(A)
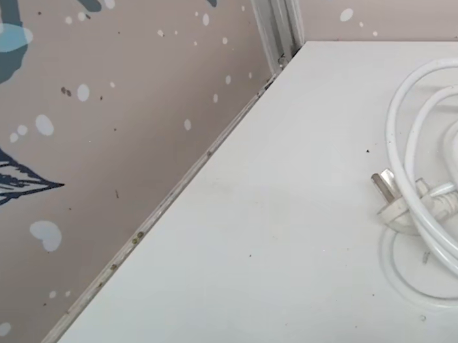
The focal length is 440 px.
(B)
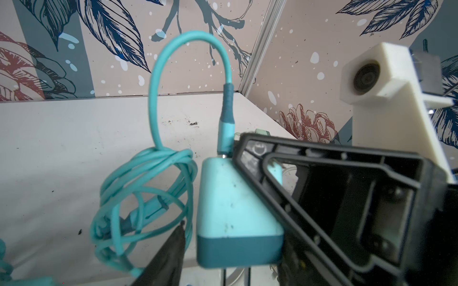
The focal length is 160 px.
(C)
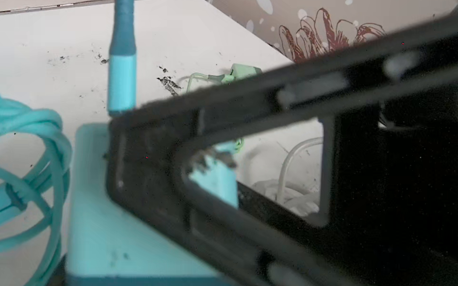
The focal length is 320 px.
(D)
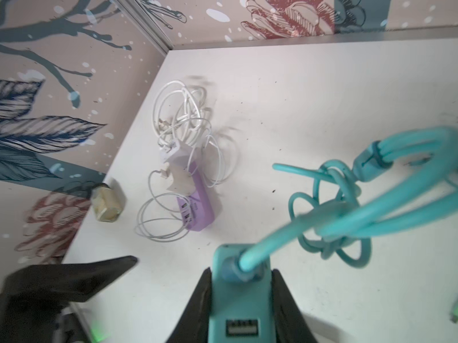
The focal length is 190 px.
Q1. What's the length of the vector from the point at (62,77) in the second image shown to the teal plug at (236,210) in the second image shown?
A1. 49.3 cm.

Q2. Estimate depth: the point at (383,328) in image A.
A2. 22.6 cm.

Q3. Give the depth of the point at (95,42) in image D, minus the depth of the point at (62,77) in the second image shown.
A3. 20.4 cm.

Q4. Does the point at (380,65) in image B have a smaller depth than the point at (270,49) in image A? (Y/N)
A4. Y.

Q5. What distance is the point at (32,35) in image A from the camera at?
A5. 34.4 cm.

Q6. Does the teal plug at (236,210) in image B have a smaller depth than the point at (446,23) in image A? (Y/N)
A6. Y.

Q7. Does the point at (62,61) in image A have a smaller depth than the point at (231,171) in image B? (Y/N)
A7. N.

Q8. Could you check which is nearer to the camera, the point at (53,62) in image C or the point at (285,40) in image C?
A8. The point at (53,62) in image C.

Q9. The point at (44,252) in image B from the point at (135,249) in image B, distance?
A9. 9.0 cm.

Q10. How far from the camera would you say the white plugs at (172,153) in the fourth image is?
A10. 36.1 cm.

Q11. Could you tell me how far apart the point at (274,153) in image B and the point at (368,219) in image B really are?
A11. 5.2 cm.

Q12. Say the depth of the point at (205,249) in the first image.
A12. 31.7 cm.

